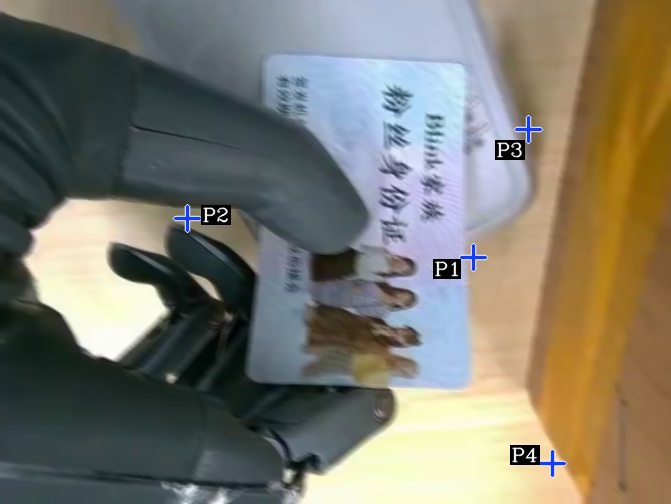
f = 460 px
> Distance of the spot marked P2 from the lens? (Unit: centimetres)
16.5
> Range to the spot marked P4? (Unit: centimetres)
18.6
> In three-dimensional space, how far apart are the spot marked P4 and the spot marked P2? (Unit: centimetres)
17.7
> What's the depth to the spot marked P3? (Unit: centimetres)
14.3
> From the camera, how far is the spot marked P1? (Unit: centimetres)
15.8
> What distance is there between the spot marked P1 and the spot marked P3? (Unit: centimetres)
4.6
